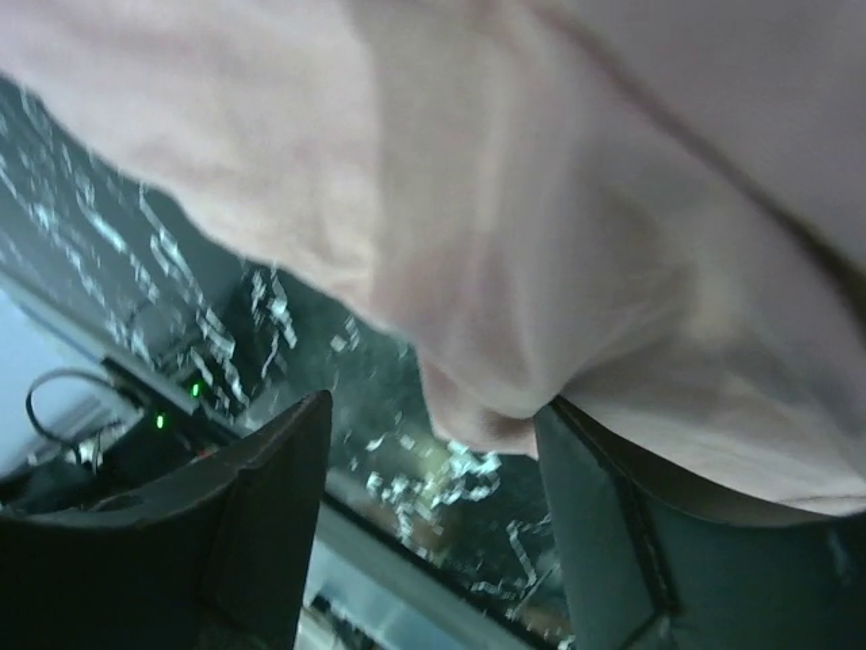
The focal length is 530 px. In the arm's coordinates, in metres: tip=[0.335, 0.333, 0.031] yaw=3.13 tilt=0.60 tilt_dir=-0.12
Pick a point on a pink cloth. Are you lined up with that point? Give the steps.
Pink cloth: pixel (449, 163)
Spot straight below the gripper: (444, 385)
Gap right in the picture ≈ -0.004 m
Gap up in the picture ≈ 0.065 m
Picture right, in the arm's axes = (cos(yaw), sin(yaw)) = (cos(3.13), sin(3.13)) = (-1.000, 0.012)
Picture up, in the arm's axes = (-sin(yaw), cos(yaw)) = (-0.012, -1.000)
Move = gap right * picture right + gap up * picture up = -0.004 * (-1.000, 0.012) + 0.065 * (-0.012, -1.000) = (0.003, -0.065) m
Target = tip + move = (0.335, 0.333) + (0.003, -0.065) = (0.338, 0.268) m
Length of the move = sqrt(0.003^2 + (-0.065)^2) = 0.065 m
Lined up (within 0.02 m)? 0.065 >= 0.02, so no
